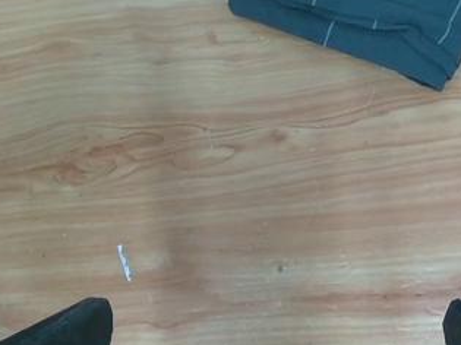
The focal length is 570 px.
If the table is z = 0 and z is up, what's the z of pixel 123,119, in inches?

0.0 inches

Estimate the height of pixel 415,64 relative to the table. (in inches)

0.8 inches

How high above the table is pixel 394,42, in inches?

0.9 inches

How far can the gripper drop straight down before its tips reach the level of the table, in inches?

9.0 inches

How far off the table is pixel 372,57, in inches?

0.7 inches

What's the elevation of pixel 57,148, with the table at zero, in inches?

0.0 inches

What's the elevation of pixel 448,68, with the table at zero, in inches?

0.8 inches

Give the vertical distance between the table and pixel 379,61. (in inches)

0.7 inches

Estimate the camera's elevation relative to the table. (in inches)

14.8 inches

